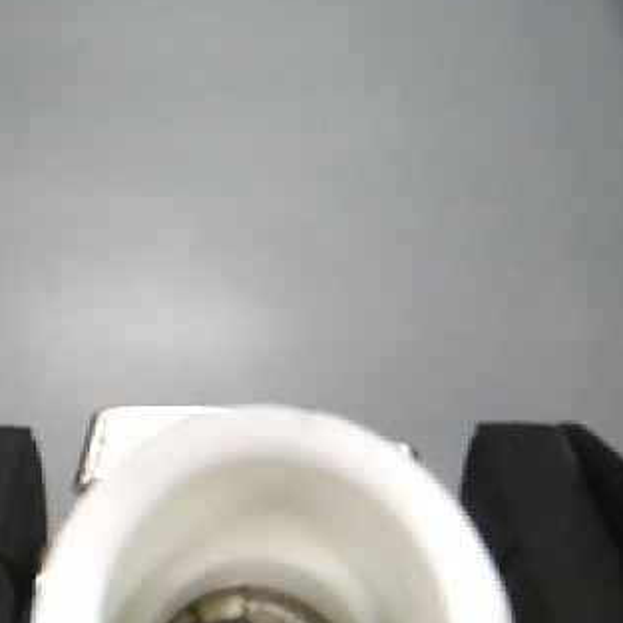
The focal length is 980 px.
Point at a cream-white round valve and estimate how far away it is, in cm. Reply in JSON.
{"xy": [267, 578], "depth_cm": 11.4}
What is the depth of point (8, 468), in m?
0.103
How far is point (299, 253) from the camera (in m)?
1.397
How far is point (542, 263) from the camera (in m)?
1.411
